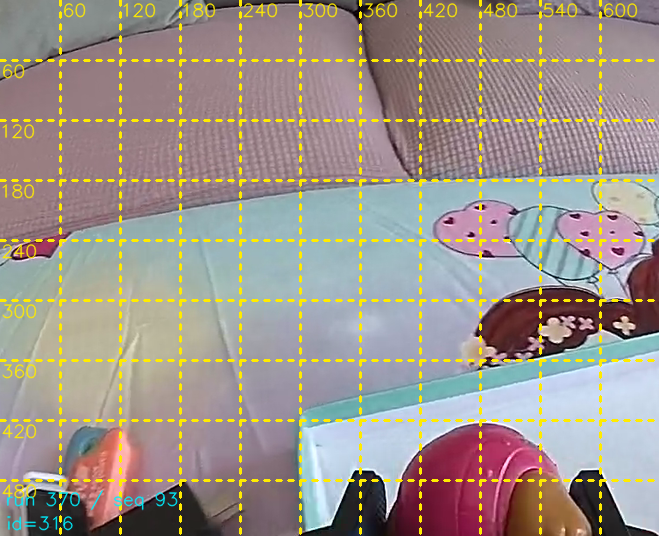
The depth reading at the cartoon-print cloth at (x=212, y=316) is 31.0 cm.
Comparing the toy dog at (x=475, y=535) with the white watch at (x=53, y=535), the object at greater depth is the white watch.
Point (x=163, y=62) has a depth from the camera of 60.6 cm.
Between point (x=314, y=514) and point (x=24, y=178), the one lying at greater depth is point (x=24, y=178).
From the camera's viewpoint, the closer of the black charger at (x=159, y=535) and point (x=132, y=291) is the black charger at (x=159, y=535).
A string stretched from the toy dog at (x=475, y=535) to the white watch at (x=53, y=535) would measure 19.0 cm.
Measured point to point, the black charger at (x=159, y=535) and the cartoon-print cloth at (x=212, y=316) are 14.2 cm apart.
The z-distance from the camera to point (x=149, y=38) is 67.9 cm.
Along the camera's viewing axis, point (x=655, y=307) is 28.4 cm out.
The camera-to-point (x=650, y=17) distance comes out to 68.7 cm.
